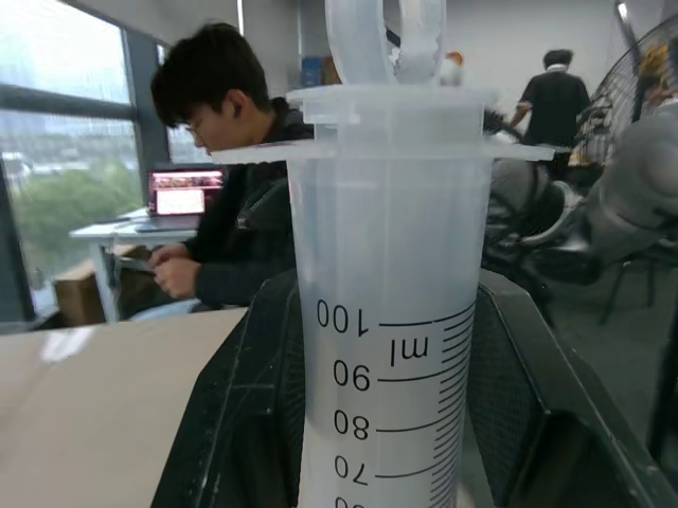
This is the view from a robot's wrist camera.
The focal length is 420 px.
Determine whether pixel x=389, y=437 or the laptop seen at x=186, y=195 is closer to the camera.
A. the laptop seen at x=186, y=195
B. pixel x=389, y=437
B
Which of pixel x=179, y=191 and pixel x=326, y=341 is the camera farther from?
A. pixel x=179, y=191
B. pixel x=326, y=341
A
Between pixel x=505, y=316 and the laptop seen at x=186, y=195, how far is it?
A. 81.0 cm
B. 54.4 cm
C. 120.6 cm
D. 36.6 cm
C
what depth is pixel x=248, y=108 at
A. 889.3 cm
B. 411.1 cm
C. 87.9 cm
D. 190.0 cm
C
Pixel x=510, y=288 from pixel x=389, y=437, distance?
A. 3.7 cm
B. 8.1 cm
A
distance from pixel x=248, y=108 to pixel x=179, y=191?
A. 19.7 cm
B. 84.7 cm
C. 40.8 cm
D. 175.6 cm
C
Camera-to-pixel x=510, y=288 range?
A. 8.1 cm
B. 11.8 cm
A
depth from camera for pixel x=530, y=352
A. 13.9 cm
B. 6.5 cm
B
